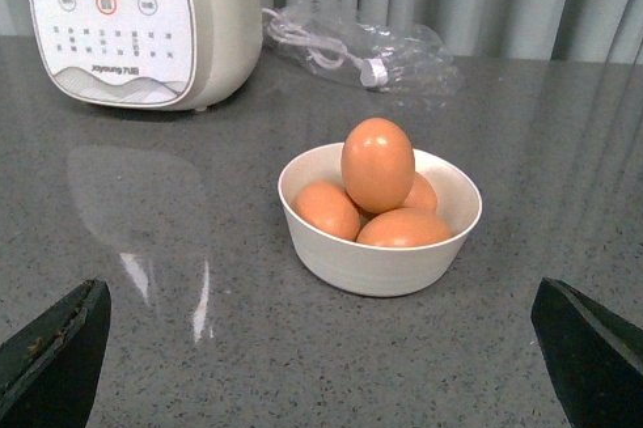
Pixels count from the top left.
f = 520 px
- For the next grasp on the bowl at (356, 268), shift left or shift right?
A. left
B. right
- B.
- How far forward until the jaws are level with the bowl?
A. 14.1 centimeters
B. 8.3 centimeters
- A.
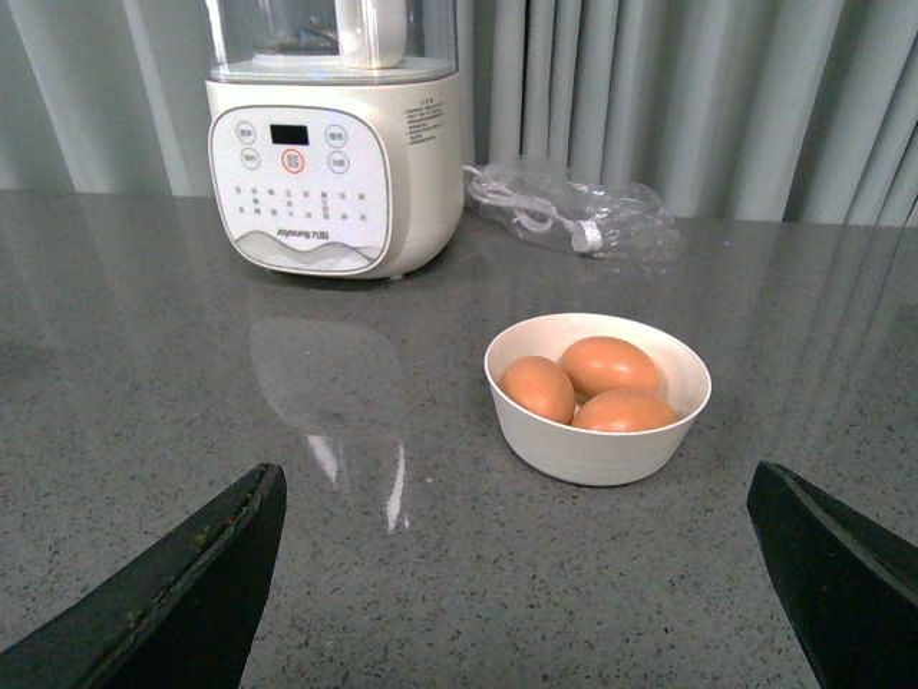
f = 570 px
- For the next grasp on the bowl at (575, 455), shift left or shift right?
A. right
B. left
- A.
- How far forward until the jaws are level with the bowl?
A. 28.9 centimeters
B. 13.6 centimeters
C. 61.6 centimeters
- B.
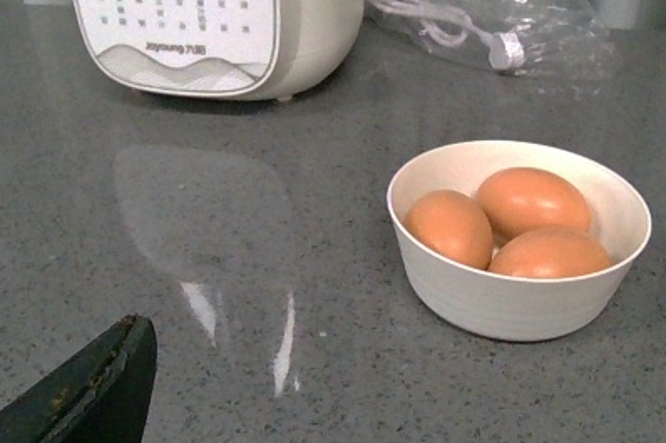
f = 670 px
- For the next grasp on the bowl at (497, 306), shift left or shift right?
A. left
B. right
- B.
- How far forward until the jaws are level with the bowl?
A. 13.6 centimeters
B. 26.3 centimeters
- A.
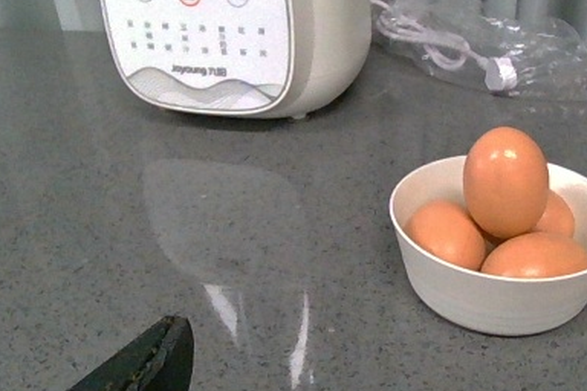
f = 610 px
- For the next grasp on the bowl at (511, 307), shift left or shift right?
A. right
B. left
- A.
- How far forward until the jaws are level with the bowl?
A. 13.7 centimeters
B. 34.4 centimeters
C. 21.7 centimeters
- A.
